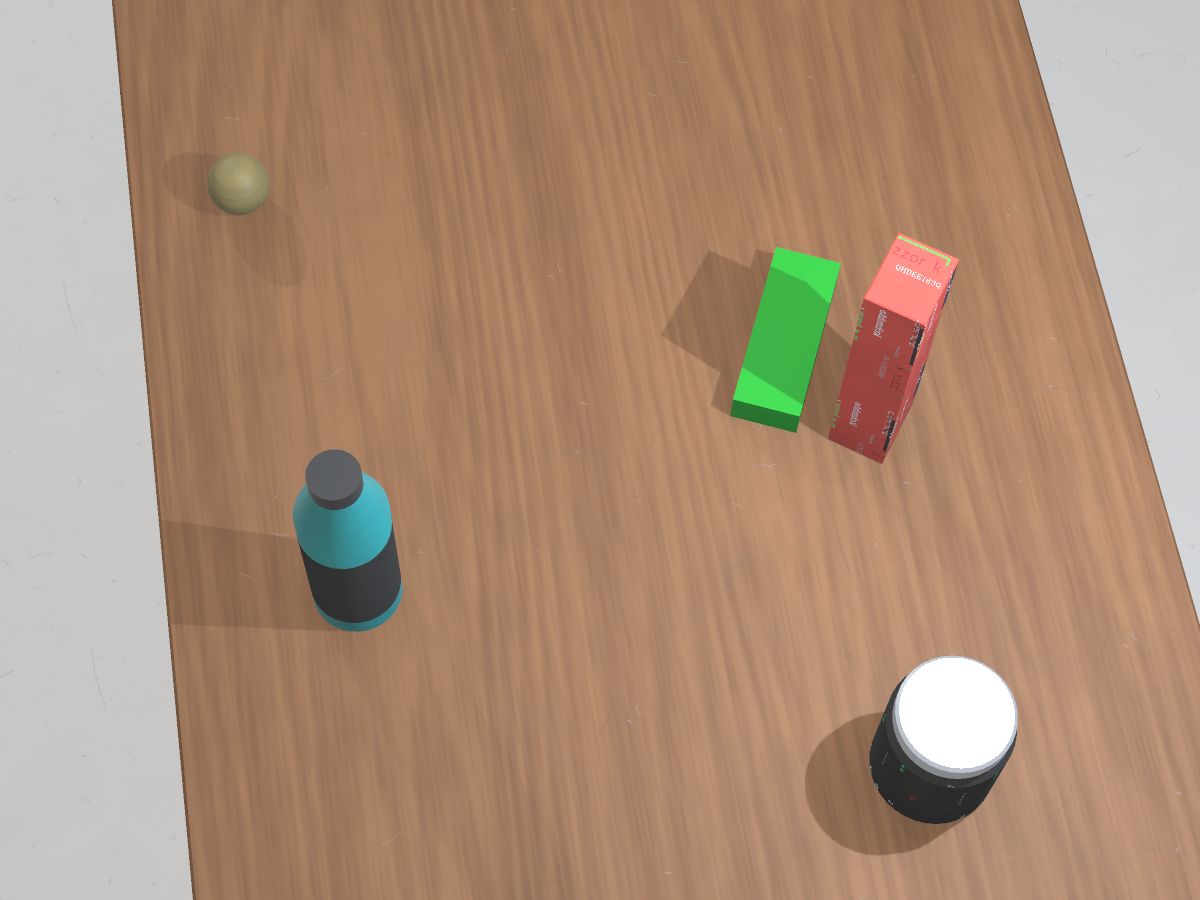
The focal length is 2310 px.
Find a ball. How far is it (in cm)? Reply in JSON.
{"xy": [238, 183], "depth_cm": 145.7}
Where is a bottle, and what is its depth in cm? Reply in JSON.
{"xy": [347, 543], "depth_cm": 125.9}
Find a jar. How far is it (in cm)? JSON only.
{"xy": [943, 739], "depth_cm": 124.7}
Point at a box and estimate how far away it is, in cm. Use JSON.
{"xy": [891, 346], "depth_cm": 129.5}
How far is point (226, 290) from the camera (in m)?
1.47
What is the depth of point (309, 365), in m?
1.45
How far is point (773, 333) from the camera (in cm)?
143.4
